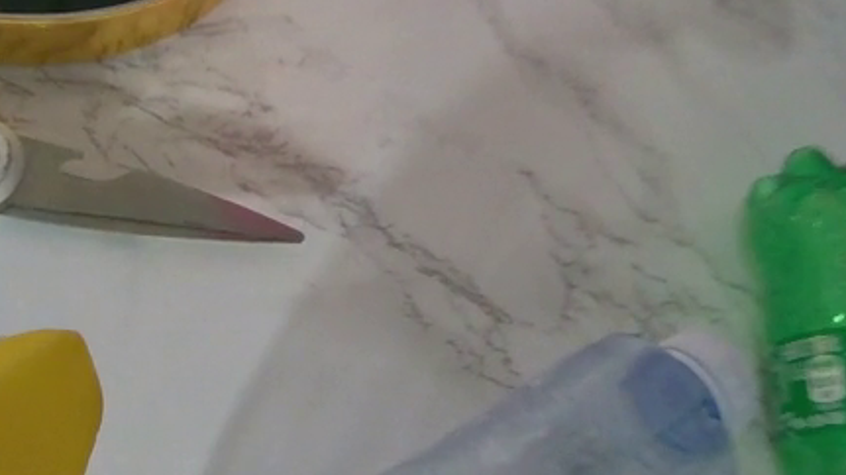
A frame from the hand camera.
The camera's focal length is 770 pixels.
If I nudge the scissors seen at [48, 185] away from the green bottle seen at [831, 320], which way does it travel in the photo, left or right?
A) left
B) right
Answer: A
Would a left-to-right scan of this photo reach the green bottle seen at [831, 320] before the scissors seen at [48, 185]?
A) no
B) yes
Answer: A
